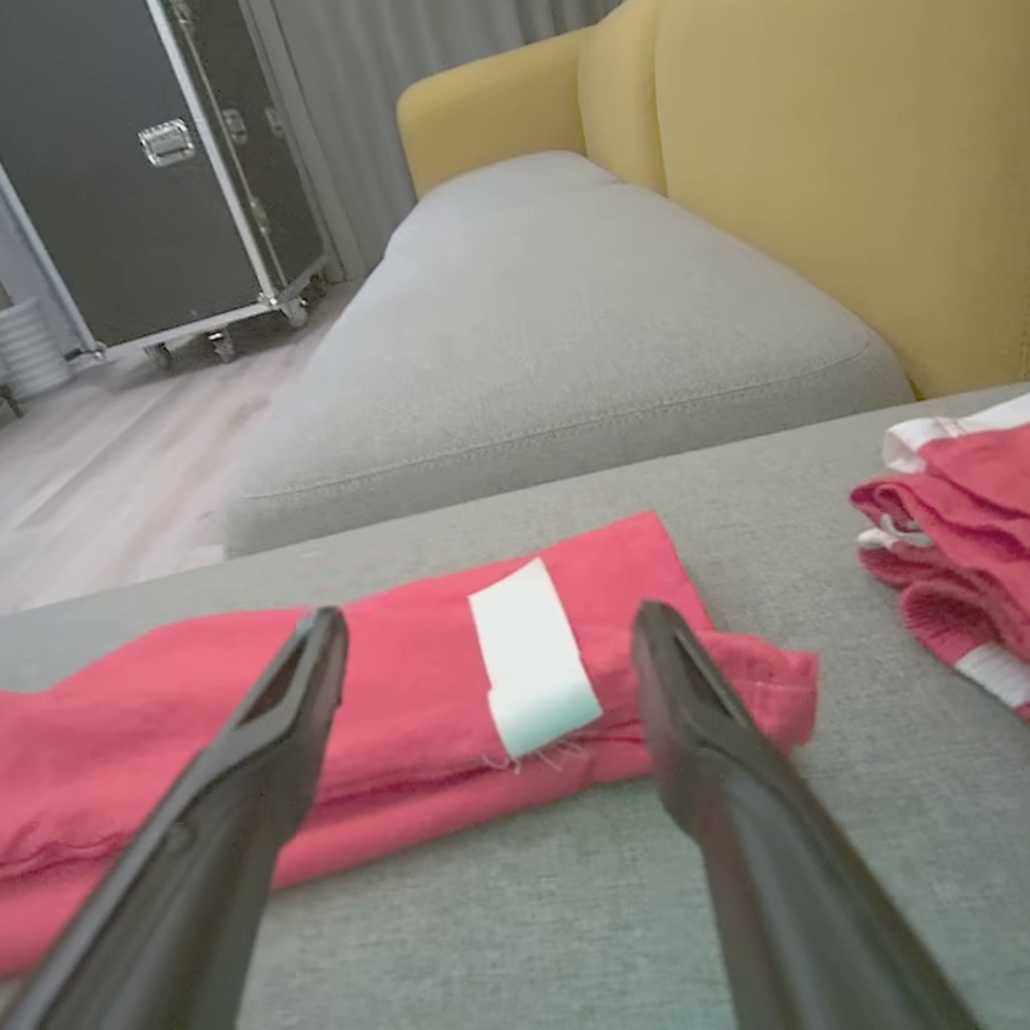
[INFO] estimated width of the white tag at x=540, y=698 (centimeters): 2.5
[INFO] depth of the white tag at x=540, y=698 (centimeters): 17.4
